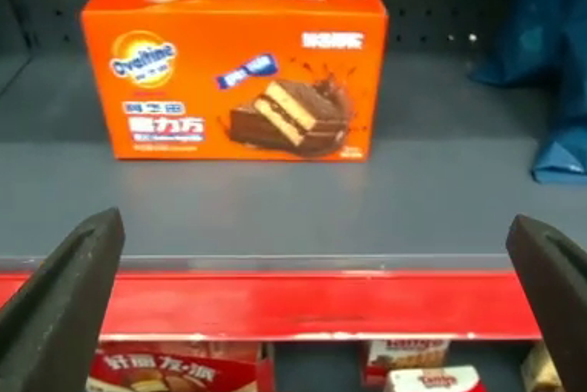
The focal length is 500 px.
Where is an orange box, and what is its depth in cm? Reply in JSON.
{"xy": [257, 96], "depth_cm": 34.9}
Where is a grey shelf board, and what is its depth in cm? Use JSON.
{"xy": [417, 209], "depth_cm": 33.5}
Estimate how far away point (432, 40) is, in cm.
52.3
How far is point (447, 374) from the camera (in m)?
0.578
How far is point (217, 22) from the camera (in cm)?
31.4
